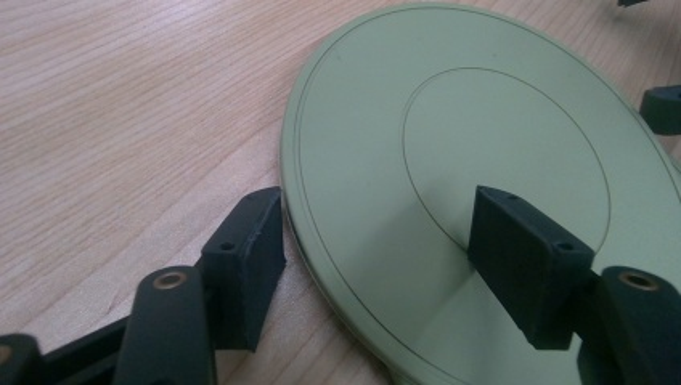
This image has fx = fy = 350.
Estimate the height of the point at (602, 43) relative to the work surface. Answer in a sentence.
It's 0.0 cm up.
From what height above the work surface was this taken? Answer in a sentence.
It's 10.8 cm up.
